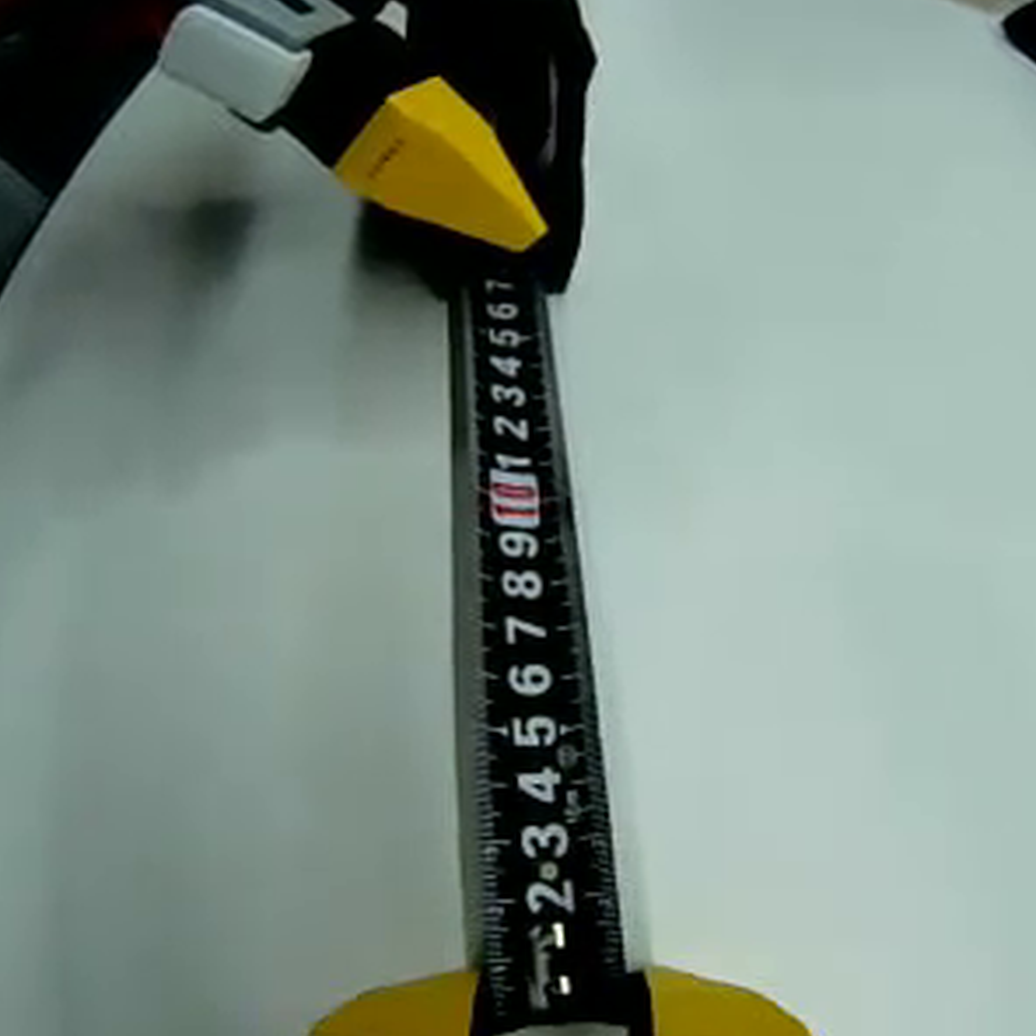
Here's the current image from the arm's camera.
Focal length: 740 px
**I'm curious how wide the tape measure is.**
About 2.3 centimetres

